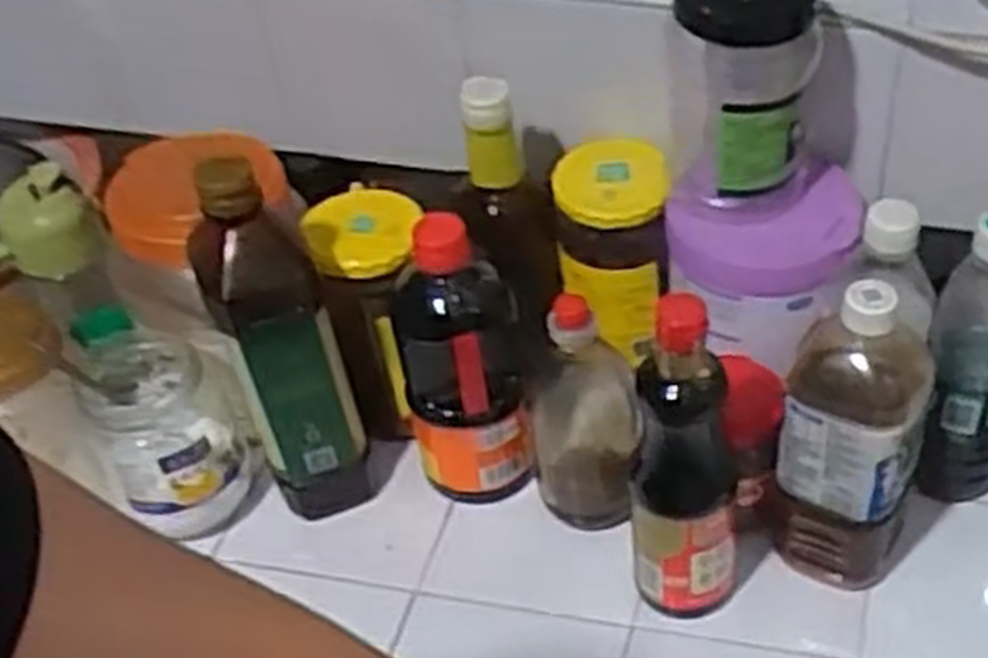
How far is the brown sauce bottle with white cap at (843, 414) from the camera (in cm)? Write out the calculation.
Edge pixels: (880, 279), (820, 581)
True size ≈ 19.2 cm
Apparent size = √((880 − 820)² + (581 − 279)²) = 308 px
Focal length ≈ 1210 px
Depth = focal length × true size ÷ apparent size = 1210 × 19.2 ÷ 308 = 75.4 cm
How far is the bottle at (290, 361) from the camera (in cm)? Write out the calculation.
Edge pixels: (205, 158), (348, 508)
True size ≈ 24.6 cm
Apparent size = √((348 − 205)² + (508 − 158)²) = 378 px
Depth = focal length × true size ÷ apparent size = 1210 × 24.6 ÷ 378 = 78.7 cm
